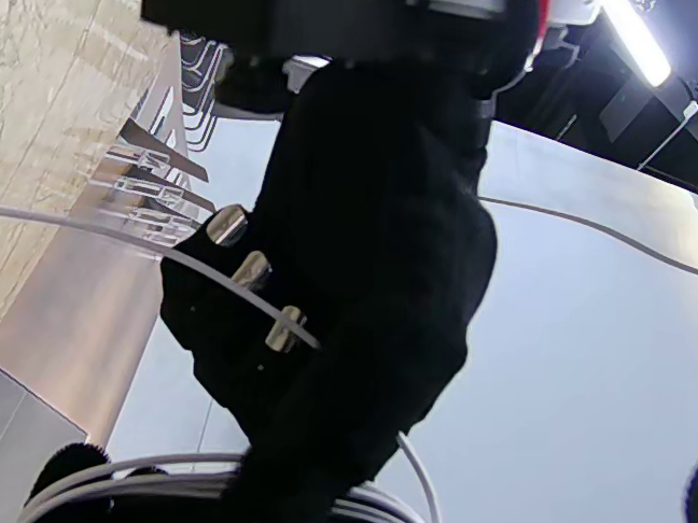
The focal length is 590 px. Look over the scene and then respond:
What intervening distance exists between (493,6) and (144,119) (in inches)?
35.55

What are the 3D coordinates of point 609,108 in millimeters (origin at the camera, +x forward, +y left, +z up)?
(4241, -1671, 1010)

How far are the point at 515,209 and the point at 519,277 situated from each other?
19.6 centimetres

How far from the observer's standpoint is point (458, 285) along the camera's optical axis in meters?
0.156

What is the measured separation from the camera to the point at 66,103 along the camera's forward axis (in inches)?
19.70

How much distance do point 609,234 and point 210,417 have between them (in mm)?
916

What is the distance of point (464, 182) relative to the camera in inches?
6.36

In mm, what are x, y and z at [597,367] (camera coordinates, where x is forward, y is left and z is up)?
(937, -354, -155)

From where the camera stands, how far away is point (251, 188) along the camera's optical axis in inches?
37.78

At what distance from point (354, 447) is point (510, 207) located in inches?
42.41

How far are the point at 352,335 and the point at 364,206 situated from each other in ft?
0.113

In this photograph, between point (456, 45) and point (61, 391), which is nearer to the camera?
point (456, 45)

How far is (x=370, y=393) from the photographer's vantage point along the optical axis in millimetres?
142

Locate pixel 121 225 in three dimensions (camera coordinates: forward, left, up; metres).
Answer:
(0.745, 0.302, 0.048)

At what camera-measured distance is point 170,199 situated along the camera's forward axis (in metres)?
0.838

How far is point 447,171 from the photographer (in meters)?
0.157

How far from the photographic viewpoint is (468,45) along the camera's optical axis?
0.464 feet

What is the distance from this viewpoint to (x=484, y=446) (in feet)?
2.454

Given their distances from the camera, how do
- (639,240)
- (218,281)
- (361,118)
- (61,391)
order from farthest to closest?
1. (639,240)
2. (61,391)
3. (218,281)
4. (361,118)

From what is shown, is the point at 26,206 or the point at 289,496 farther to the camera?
the point at 26,206

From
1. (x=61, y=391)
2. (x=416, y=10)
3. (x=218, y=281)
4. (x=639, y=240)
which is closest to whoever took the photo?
(x=416, y=10)

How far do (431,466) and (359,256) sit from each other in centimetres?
59.7

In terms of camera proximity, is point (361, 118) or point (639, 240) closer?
point (361, 118)
